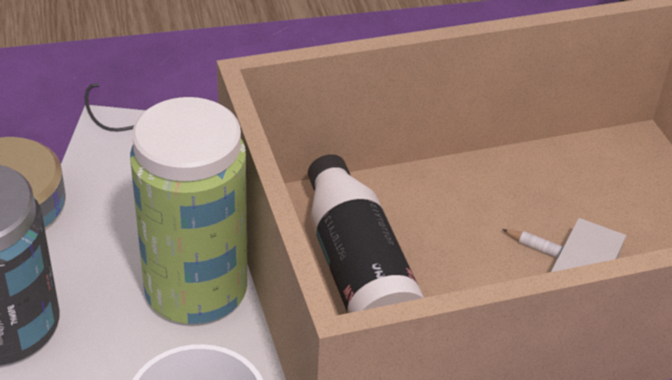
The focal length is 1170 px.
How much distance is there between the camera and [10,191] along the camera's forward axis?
0.726m

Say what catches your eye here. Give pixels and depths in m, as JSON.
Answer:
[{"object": "jar", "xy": [190, 209], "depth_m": 0.725}]

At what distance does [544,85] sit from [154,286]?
0.347 m

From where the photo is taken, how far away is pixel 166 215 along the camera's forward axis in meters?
0.731

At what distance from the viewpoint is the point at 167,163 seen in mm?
705

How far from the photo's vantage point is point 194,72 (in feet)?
3.317

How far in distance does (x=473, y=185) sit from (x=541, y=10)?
262 mm

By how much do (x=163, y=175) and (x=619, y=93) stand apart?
1.368 ft

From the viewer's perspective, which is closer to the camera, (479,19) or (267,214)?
(267,214)

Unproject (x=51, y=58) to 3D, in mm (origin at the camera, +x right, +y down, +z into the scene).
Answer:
(-246, -113, 1016)

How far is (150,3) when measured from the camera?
224.9 centimetres

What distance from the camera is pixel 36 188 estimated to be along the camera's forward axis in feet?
2.782

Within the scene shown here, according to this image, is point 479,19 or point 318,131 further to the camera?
point 479,19

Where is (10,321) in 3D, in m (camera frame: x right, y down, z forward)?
(-0.206, 0.084, 0.744)

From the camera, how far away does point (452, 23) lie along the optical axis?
108.0 cm

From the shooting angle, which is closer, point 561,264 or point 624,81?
point 561,264

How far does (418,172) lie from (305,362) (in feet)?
0.874

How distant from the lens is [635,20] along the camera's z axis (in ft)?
2.958
